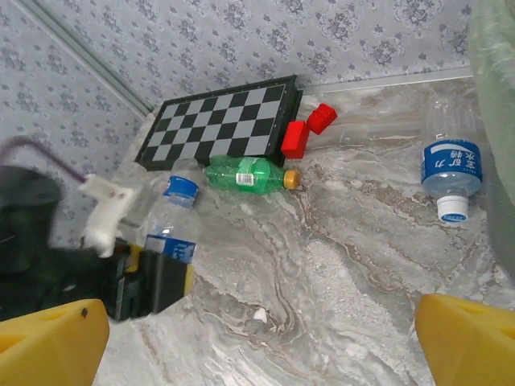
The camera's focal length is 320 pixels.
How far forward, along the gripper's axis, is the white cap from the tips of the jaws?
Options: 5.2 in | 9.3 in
9.3 in
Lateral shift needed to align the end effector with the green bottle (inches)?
Left 0.2 in.
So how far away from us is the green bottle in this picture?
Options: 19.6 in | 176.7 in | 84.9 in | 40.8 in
19.6 in
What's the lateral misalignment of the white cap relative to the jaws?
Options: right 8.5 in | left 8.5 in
right 8.5 in
